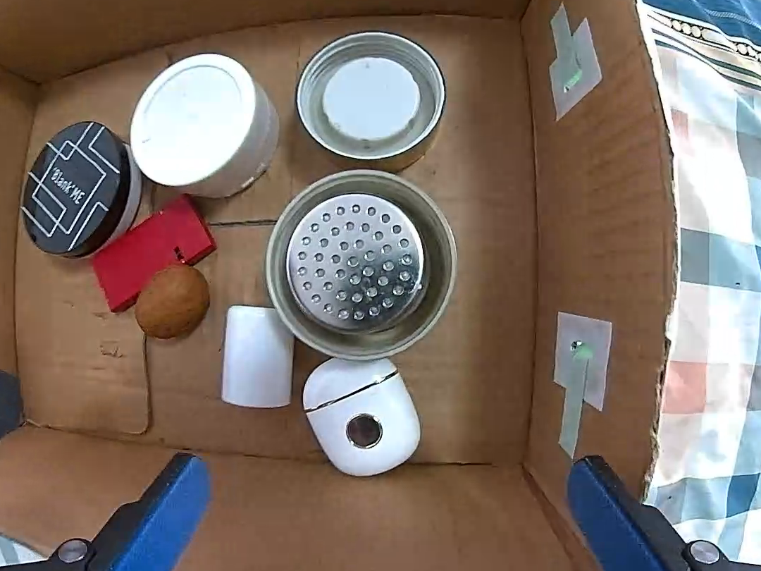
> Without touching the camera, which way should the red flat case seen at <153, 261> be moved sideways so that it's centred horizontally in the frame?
Right
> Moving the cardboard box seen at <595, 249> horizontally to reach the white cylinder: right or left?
Left
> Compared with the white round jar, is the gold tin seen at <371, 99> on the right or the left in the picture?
Right
